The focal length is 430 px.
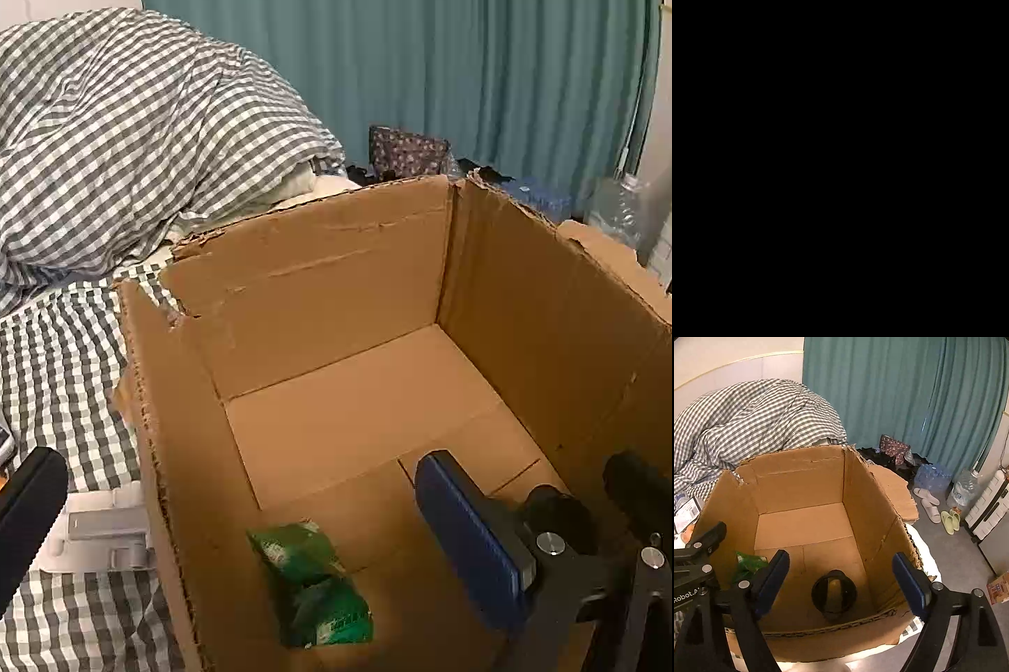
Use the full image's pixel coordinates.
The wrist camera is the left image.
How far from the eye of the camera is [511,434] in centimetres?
31.3

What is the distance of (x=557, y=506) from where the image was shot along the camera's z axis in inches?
8.67

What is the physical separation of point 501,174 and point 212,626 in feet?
7.851

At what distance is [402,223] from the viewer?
306 mm

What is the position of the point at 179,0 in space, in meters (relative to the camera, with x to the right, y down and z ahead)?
(-0.422, -1.067, 0.983)

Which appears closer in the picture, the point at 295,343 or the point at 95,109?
the point at 295,343

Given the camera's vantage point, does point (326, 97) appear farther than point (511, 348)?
Yes

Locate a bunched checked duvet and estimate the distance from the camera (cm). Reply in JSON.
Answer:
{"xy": [35, 154], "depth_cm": 33.1}

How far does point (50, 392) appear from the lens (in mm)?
336

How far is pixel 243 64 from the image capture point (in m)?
0.534

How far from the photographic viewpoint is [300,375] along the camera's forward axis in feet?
1.174

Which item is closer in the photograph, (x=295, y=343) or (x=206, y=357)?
(x=206, y=357)

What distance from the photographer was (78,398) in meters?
0.337

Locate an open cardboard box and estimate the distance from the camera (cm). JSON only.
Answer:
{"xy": [327, 258], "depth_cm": 29.6}

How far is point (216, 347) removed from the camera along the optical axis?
29.7 cm

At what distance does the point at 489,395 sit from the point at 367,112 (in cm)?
174.3

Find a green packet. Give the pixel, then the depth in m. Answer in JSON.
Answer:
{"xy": [317, 585], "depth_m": 0.191}

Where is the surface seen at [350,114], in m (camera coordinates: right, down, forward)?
(0.103, -0.960, 1.704)

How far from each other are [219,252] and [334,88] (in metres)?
1.633

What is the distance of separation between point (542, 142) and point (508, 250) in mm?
1966
